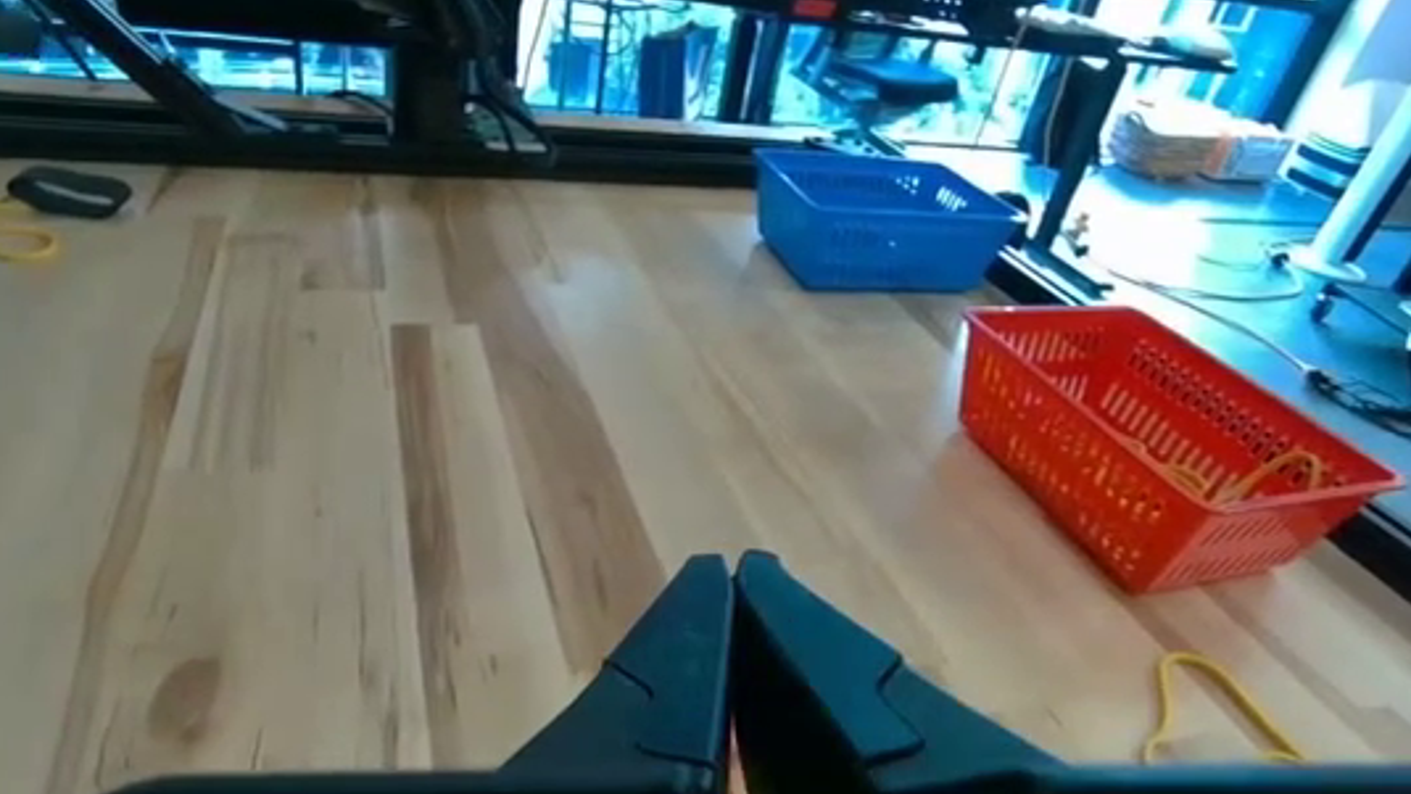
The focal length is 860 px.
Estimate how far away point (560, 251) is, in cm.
53.5
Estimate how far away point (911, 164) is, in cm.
61.8
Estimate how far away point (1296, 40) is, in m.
4.110
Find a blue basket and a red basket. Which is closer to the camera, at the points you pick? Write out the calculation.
Blue basket: pixel (879, 222), depth ~ 51.6 cm
Red basket: pixel (1106, 465), depth ~ 34.0 cm
Depths: 34.0 < 51.6
Closer to the camera: red basket
